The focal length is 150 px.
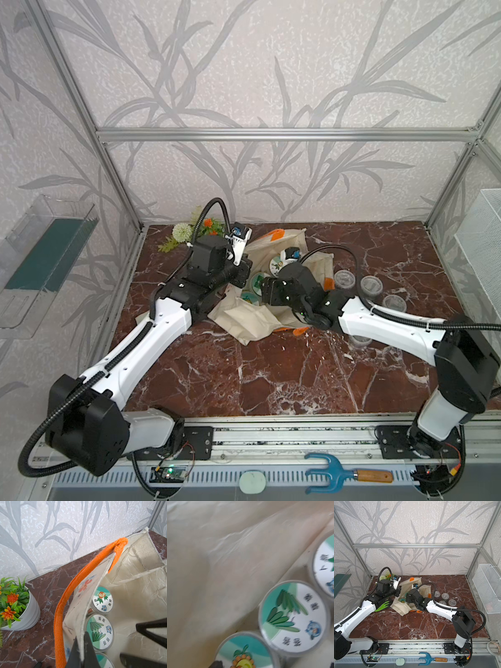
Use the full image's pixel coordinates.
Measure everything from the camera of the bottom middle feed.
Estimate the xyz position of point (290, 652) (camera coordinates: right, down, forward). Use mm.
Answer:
(47, 72, 172)

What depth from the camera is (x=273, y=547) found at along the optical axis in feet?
0.610

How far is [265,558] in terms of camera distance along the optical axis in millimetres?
193

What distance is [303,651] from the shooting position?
167 millimetres

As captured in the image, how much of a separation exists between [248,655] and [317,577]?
0.397 feet

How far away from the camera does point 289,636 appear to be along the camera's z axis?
0.176 m

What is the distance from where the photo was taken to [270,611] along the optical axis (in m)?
0.191

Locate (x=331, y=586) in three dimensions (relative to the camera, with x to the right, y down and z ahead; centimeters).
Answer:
(9.1, 0.2, 16.1)

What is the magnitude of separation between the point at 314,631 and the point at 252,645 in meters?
0.077

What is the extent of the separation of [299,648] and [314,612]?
0.134 feet

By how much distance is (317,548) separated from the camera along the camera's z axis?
0.170m

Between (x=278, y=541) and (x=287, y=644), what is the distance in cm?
11.4

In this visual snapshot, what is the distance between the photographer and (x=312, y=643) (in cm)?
16.4

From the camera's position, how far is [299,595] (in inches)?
7.02

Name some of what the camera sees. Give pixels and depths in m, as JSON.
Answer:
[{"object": "leaf-lid jar", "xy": [293, 619], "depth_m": 0.176}]
